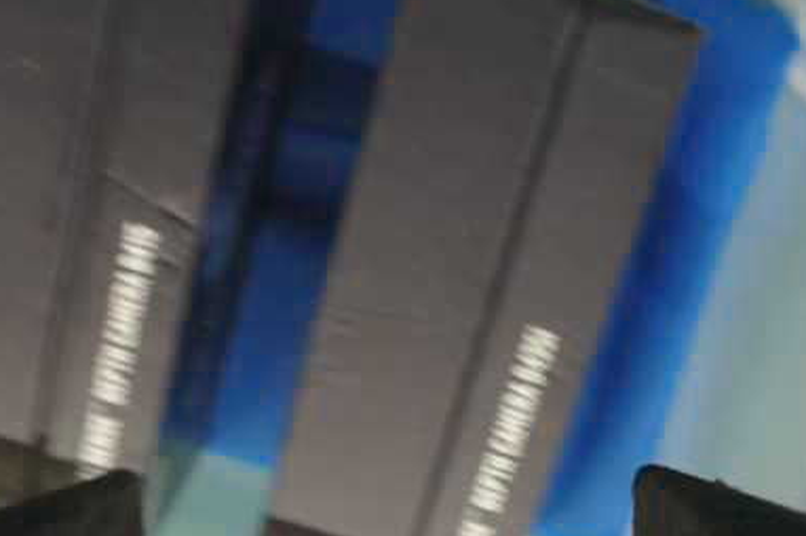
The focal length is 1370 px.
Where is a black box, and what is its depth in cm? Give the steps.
Position in the image: (532, 89)
Endpoints: (328, 285), (587, 367)
Span in pixels = sqrt((587 - 328)^2 + (367 - 285)^2) = 272 px
True span ≈ 5.0 cm
Depth = focal length * true span / span in pixels = 1370 * 5.0 / 272 = 25.2 cm
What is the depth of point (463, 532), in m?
0.269
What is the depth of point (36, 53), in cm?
24.4
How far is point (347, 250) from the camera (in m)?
0.251
